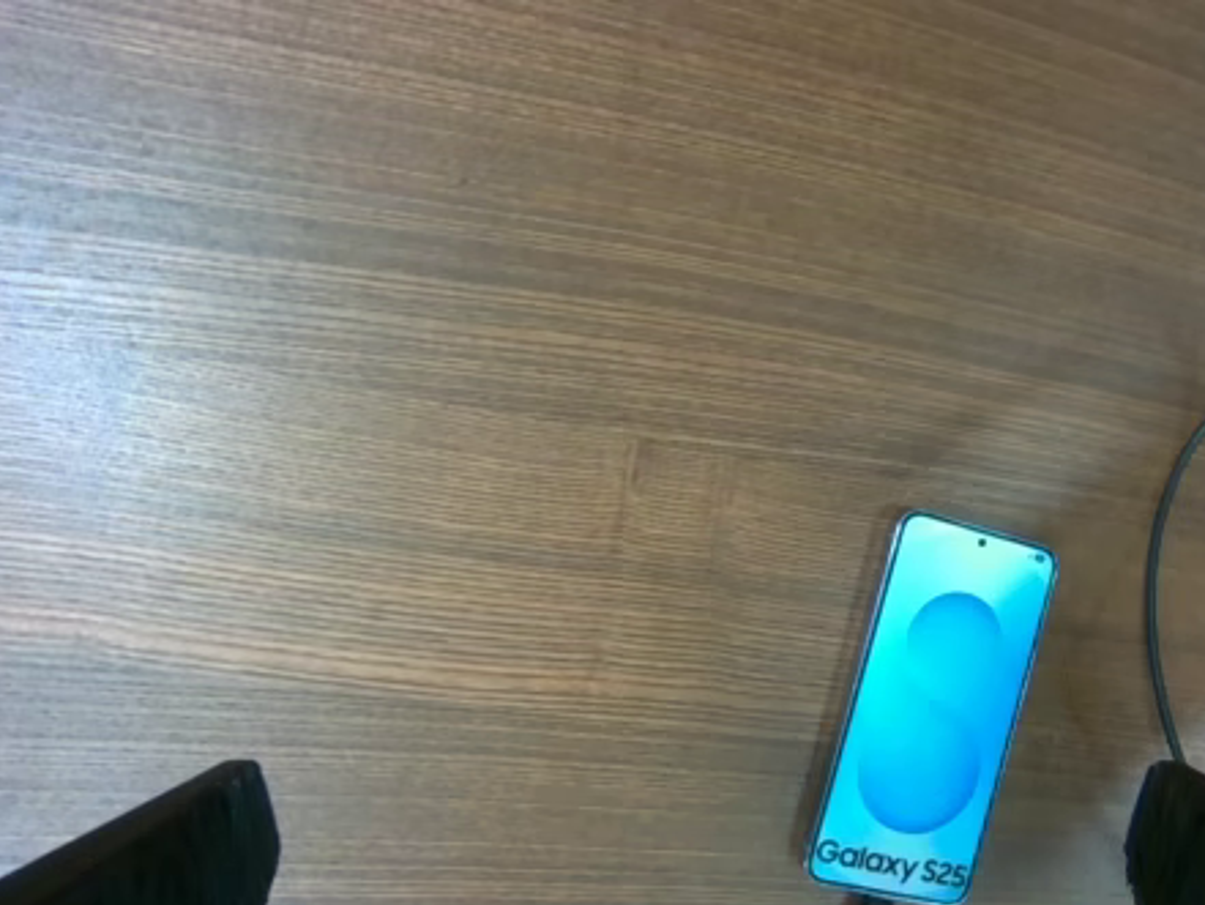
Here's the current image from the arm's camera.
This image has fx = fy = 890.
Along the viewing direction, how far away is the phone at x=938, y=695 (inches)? 13.4 in
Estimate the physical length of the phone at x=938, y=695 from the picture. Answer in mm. 145 mm
